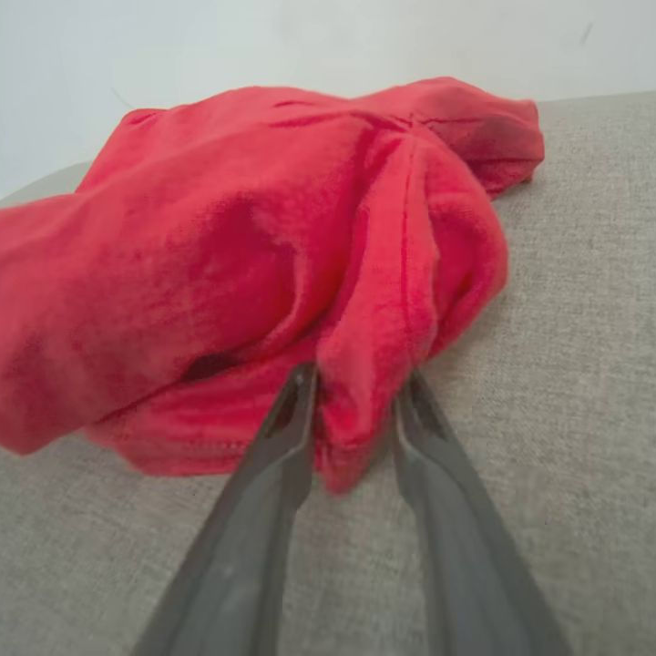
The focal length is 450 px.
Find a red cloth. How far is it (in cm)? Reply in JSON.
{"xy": [271, 238], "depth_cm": 8.8}
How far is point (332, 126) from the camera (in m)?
0.095
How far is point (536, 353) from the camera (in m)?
0.112
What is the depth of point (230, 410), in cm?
10.8
